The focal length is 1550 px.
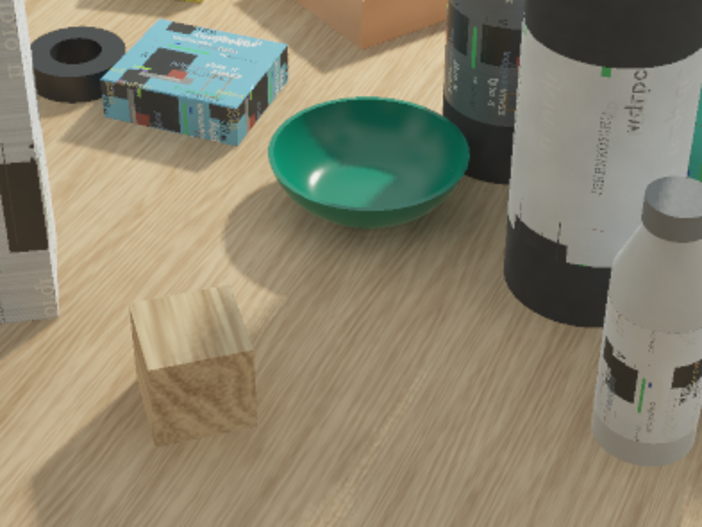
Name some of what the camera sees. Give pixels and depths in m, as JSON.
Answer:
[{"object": "box", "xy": [195, 81], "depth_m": 0.926}]

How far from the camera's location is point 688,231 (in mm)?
645

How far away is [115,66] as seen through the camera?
0.94 metres

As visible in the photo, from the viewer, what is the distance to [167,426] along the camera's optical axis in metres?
0.72

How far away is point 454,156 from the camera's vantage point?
0.88 metres

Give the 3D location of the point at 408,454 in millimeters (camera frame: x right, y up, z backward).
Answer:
(27, -89, -724)

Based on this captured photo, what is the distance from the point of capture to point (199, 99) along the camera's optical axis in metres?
0.91

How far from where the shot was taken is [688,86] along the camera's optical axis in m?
0.72

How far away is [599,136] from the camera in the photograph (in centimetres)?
72.1

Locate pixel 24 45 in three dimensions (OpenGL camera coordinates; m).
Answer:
(-0.153, 0.102, -0.728)

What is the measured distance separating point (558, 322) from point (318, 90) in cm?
25.5

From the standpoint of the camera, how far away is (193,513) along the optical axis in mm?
696
